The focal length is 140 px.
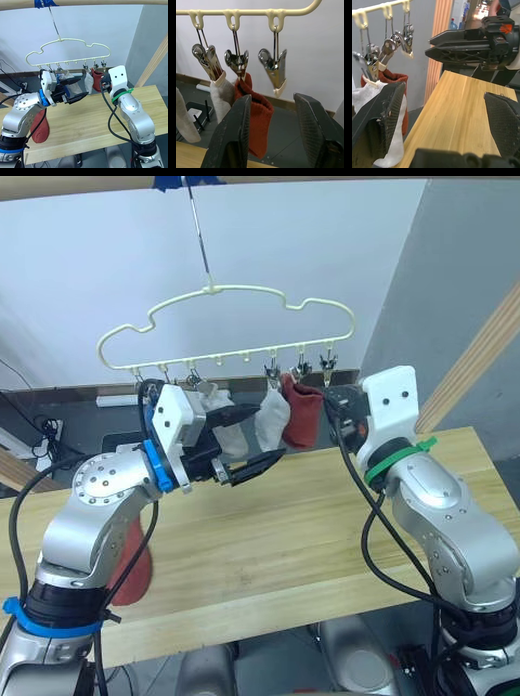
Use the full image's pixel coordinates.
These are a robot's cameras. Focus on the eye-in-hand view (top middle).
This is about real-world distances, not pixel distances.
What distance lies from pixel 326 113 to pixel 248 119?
44 mm

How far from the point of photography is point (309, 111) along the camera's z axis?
0.075m

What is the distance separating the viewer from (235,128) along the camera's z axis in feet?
0.210

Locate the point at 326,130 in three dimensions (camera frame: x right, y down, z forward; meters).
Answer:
(0.031, 0.022, 0.062)

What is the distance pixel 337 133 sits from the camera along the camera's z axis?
62mm

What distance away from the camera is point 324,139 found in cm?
6.0

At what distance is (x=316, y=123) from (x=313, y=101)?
17mm

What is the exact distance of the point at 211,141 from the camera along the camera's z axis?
0.200 feet

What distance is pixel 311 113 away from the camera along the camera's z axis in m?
0.072

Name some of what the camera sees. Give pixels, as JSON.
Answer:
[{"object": "end metal clip", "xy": [275, 72]}]

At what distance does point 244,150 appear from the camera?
0.066m

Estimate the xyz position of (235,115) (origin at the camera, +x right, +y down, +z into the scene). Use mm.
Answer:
(-13, 17, 72)

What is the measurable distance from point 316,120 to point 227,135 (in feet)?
0.141

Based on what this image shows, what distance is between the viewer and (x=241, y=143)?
6.1cm
